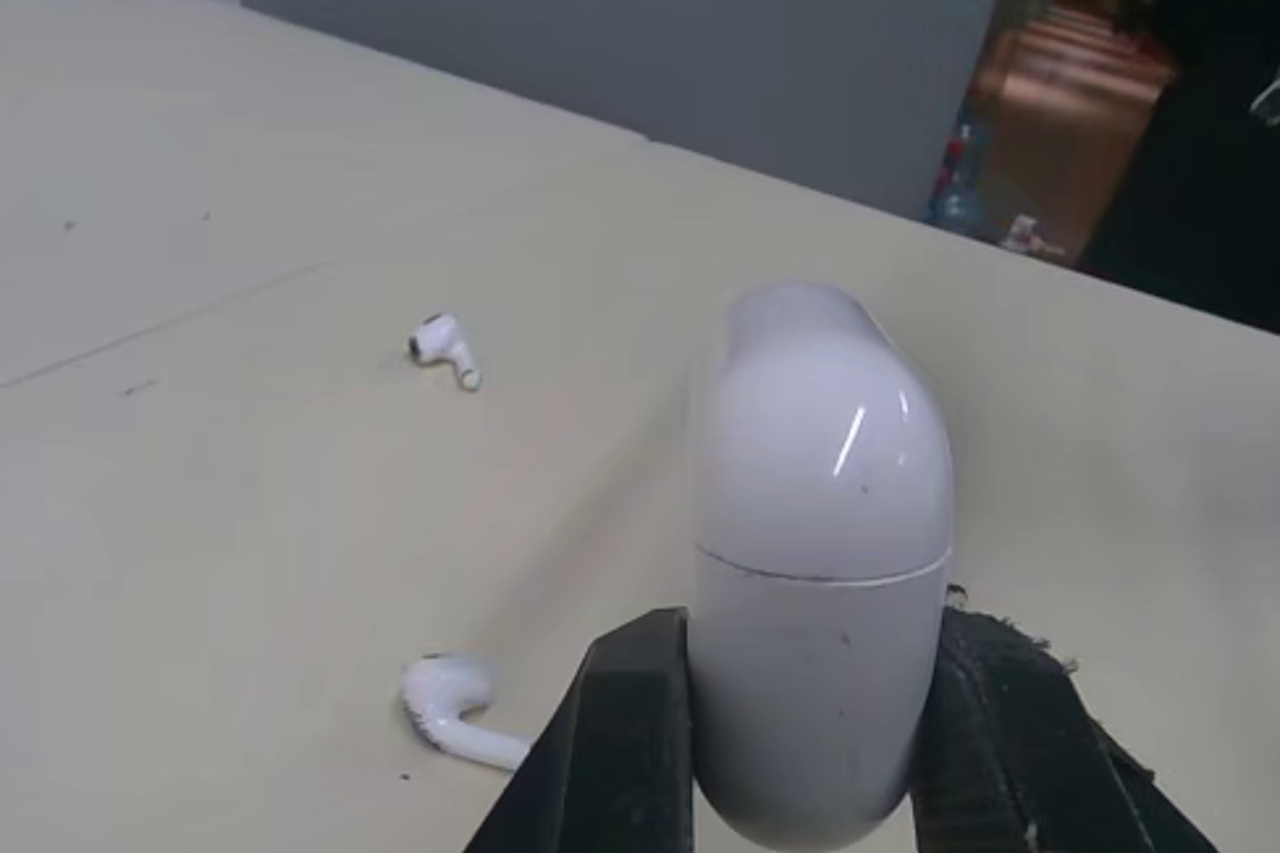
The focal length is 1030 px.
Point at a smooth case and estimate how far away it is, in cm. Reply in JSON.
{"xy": [824, 583], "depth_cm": 7.1}
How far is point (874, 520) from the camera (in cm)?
7.1
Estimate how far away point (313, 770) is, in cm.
18.3
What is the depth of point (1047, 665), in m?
0.077
